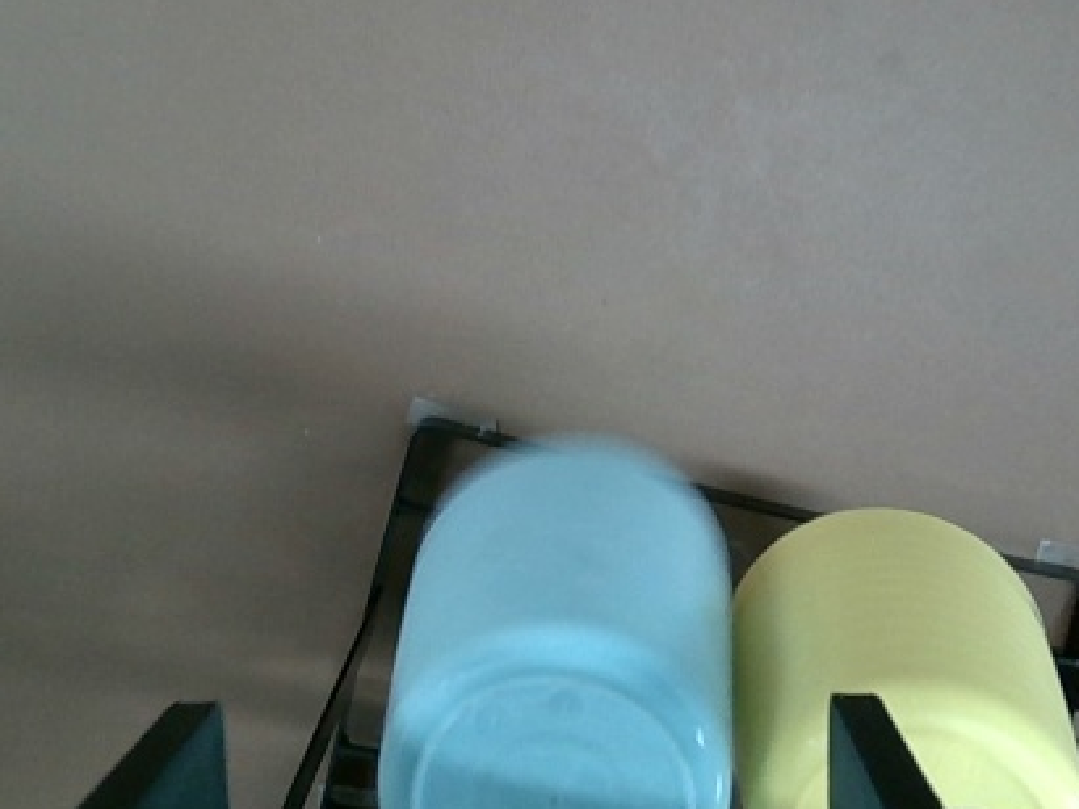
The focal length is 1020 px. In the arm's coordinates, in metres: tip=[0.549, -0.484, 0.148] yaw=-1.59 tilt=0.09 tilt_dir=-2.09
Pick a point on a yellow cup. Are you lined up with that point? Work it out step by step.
Yellow cup: pixel (883, 602)
Where the gripper would land: (531, 695)
Error right in the image ≈ 0.067 m
Error up in the image ≈ 0.005 m
Image right, in the arm's axes = (cos(yaw), sin(yaw)) = (cos(-1.59), sin(-1.59)) = (-0.019, -1.000)
Image up, in the arm's axes = (-sin(yaw), cos(yaw)) = (1.000, -0.019)
Move = error right × image right + error up × image up = 0.067 × (-0.019, -1.000) + 0.005 × (1.000, -0.019) = (0.004, -0.067) m
Target = tip + move = (0.549, -0.484) + (0.004, -0.067) = (0.553, -0.551) m
Length of the move = √(0.004² + (-0.067)²) = 0.067 m
Lined up (within 0.02 m)? 0.067 ≥ 0.02, so no
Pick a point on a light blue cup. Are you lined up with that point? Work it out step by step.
Light blue cup: pixel (555, 765)
Where the gripper would land: (531, 695)
Error right in the image ≈ 0.003 m
Error up in the image ≈ -0.012 m
Image right, in the arm's axes = (cos(yaw), sin(yaw)) = (cos(-1.59), sin(-1.59)) = (-0.019, -1.000)
Image up, in the arm's axes = (-sin(yaw), cos(yaw)) = (1.000, -0.019)
Move = error right × image right + error up × image up = 0.003 × (-0.019, -1.000) + (-0.012) × (1.000, -0.019) = (-0.012, -0.003) m
Target = tip + move = (0.549, -0.484) + (-0.012, -0.003) = (0.537, -0.487) m
Length of the move = √((-0.012)² + (-0.003)²) = 0.012 m
Lined up (within 0.02 m)? 0.012 < 0.02, so yes
